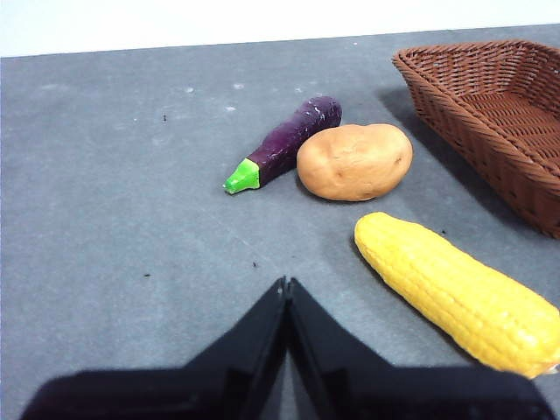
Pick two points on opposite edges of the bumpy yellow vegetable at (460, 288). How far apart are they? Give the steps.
Physical span ≈ 4.3 cm
Opposite edges: (438, 325), (477, 261)
Span in pixels = √((477 - 438)² + (325 - 261)²) = 75 px
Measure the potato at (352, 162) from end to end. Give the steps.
Physical span ≈ 9.0 cm
Opposite edges: (296, 164), (410, 161)
Span in pixels = √((410 - 296)² + (164 - 161)²) = 114 px
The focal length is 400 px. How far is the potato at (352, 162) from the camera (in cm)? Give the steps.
Distance from the camera = focal length × physical span / span in pixels = 400 × 9.0 / 114 = 31.6 cm
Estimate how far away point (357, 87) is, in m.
0.538
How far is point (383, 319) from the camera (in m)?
0.244
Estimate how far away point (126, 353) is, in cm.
22.4
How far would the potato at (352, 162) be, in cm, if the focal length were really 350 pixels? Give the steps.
Distance from the camera = focal length × physical span / span in pixels = 350 × 9.0 / 114 = 27.6 cm
